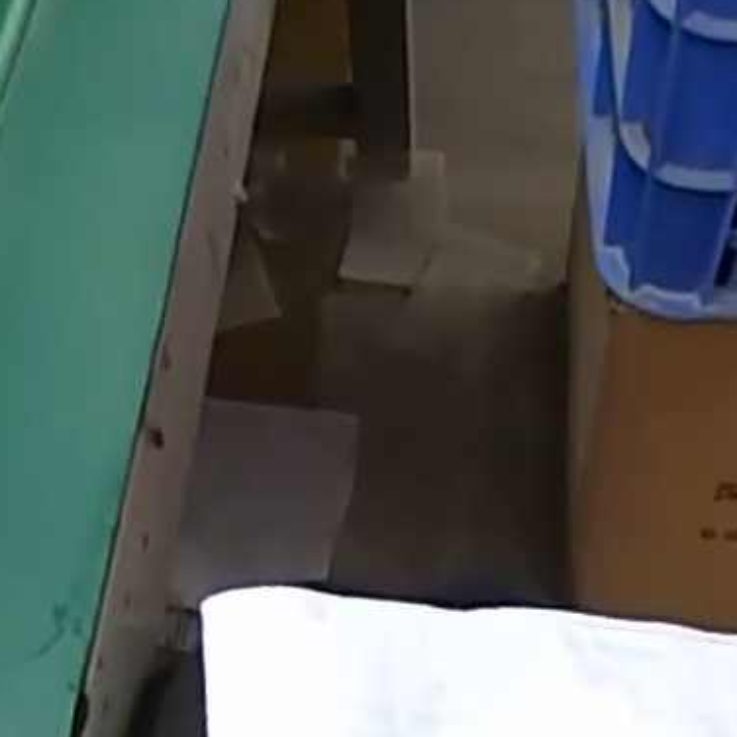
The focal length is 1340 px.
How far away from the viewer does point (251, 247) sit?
1257mm

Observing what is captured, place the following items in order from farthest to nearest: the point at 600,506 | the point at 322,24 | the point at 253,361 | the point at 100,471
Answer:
the point at 322,24 > the point at 253,361 > the point at 600,506 > the point at 100,471

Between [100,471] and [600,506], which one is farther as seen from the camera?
[600,506]

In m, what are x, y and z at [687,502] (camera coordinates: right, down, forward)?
(0.206, 0.087, 0.868)

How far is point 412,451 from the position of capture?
1.111 meters

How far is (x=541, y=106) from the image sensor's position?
1366 millimetres

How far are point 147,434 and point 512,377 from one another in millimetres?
862

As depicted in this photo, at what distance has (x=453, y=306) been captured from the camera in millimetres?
1188

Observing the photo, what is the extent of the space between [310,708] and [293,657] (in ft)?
0.034

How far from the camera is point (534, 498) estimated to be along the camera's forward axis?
1104mm

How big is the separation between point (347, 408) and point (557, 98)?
0.449 meters

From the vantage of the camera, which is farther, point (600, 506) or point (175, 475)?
point (600, 506)

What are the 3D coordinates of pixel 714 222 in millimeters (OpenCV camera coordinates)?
(167, -70, 651)

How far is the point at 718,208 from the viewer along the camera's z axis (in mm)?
645

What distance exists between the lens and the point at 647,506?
874 millimetres

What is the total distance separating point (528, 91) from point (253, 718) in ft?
3.977

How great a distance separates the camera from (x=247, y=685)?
239 millimetres

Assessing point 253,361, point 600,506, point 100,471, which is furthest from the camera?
point 253,361

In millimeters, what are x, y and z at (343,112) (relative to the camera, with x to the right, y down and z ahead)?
(-23, -236, 1241)

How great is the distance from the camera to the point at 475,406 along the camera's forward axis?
1.122 meters

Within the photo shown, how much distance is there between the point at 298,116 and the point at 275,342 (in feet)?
0.702

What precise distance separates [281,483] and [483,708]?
0.875m
